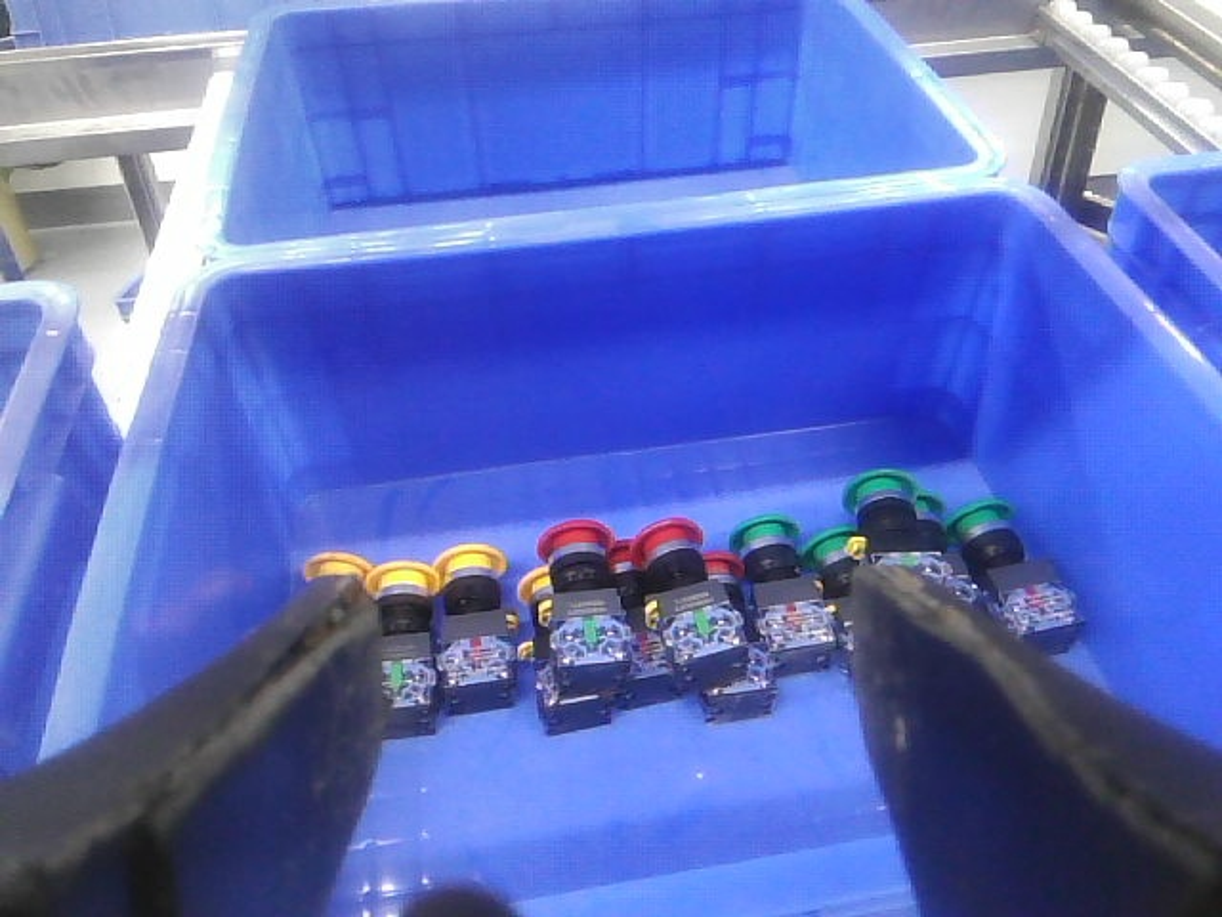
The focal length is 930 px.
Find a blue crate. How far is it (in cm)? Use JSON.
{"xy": [384, 115], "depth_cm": 72.6}
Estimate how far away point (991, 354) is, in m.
0.520
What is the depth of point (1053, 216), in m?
0.465
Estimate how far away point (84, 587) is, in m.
0.309
